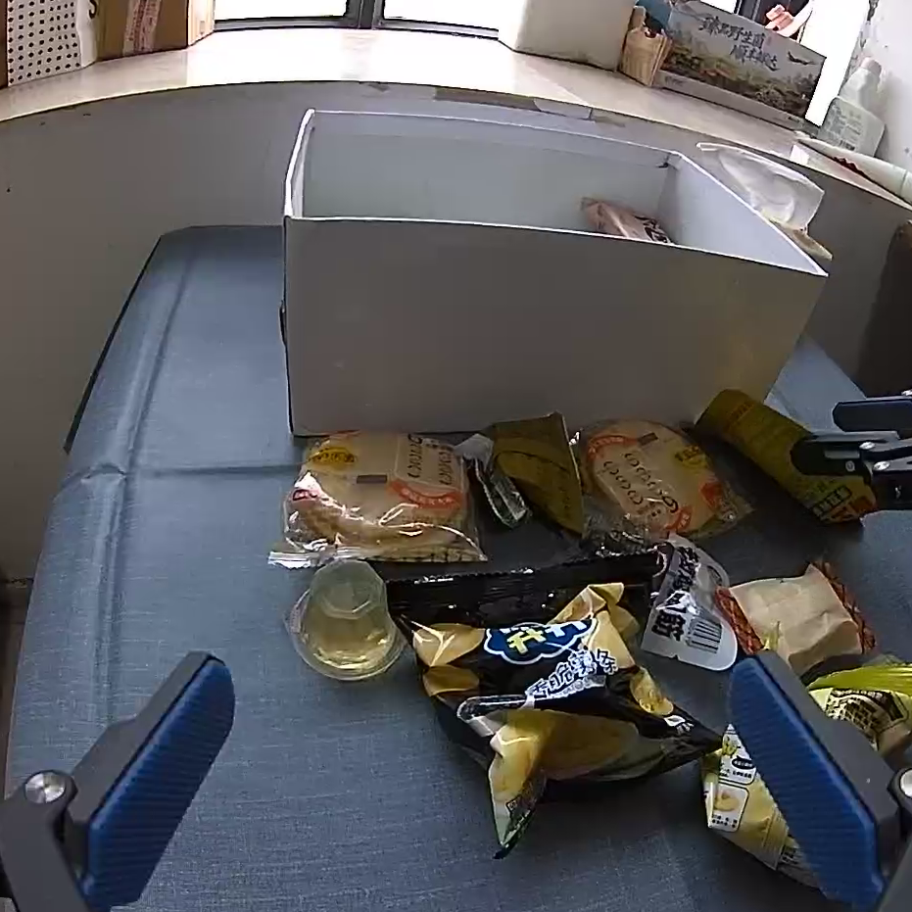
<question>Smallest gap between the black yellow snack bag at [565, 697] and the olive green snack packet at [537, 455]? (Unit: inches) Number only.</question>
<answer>2.0</answer>
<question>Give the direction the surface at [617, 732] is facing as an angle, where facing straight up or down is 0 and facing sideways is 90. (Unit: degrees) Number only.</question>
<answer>48</answer>
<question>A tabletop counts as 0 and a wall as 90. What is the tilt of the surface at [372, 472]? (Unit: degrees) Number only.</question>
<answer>9</answer>
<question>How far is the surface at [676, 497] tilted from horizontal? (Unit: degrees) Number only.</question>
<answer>5</answer>
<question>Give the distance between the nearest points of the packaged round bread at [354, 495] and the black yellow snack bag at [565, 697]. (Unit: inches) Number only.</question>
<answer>1.1</answer>
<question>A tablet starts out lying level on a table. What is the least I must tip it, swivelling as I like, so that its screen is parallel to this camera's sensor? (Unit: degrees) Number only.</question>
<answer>46</answer>
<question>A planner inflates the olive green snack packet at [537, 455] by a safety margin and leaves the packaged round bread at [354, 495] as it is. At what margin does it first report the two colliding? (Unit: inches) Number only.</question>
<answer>0.5</answer>
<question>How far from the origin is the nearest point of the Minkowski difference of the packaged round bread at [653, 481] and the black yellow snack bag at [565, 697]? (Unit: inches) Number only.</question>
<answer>2.3</answer>
